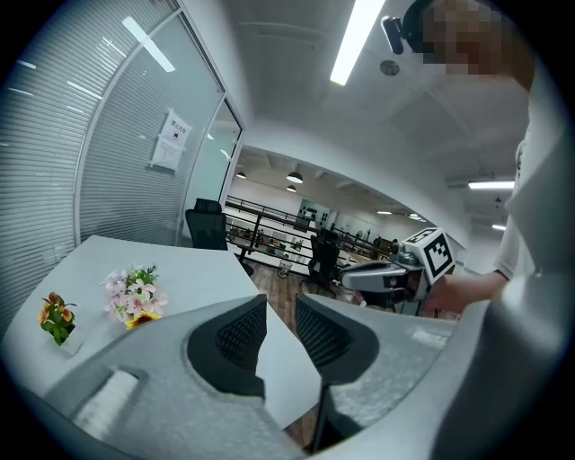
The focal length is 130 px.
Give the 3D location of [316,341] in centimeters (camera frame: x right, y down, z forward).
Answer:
(2.1, 7.6, 7.3)

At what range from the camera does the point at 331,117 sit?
7.335 ft

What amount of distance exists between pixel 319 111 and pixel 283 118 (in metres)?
0.755

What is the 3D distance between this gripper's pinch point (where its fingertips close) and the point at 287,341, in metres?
0.481

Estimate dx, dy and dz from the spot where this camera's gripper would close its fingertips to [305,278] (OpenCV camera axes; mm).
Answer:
(384, 948, 2457)

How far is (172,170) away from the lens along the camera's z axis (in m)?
1.017

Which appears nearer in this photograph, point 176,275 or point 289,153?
point 176,275

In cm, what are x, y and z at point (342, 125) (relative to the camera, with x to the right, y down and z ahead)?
(118.1, -211.7, 226.8)

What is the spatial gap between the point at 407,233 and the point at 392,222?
85.8 centimetres

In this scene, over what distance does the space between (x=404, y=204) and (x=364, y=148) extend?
5.281 ft

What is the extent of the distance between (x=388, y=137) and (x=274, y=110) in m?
2.569

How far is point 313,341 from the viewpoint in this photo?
7.6 cm

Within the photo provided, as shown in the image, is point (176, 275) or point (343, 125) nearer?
point (176, 275)

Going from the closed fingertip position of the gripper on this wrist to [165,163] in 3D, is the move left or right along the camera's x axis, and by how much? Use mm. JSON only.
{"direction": "left", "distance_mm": 1054}

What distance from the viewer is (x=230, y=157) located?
2.161 m

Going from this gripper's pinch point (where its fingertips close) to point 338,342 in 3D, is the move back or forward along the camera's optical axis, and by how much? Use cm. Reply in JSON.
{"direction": "back", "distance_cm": 5.0}

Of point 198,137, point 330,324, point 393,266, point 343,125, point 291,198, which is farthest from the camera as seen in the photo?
point 291,198

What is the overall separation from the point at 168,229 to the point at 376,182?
357.9 cm

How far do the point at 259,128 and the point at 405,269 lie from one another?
2966 millimetres

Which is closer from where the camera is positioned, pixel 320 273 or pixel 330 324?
pixel 330 324

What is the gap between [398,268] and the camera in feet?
0.574

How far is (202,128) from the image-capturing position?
3.818 ft

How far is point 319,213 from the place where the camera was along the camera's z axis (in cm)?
400.7

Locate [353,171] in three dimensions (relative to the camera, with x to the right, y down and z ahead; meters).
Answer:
(1.369, -1.148, 2.434)

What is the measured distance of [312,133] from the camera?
230.3cm

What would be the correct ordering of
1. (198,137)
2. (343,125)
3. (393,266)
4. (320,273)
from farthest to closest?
1. (343,125)
2. (320,273)
3. (198,137)
4. (393,266)

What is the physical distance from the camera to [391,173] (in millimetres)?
2448
